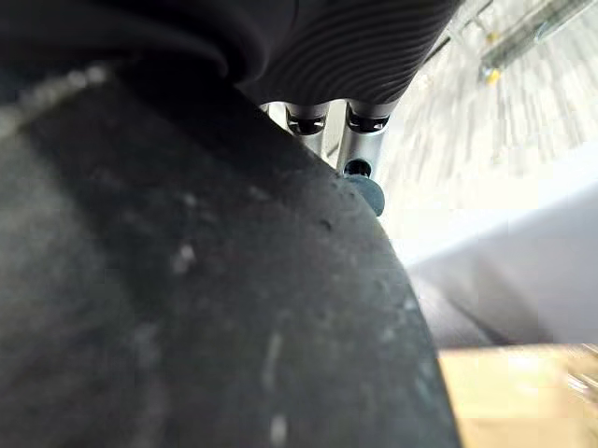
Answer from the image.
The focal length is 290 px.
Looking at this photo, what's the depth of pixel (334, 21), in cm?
It's 6.1 centimeters away.
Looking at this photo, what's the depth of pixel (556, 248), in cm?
It's 14.8 centimeters away.
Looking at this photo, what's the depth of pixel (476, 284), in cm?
It's 17.8 centimeters away.
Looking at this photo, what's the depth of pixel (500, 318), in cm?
It's 18.5 centimeters away.
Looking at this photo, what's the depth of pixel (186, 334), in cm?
It's 3.3 centimeters away.
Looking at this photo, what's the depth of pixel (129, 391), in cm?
It's 3.0 centimeters away.
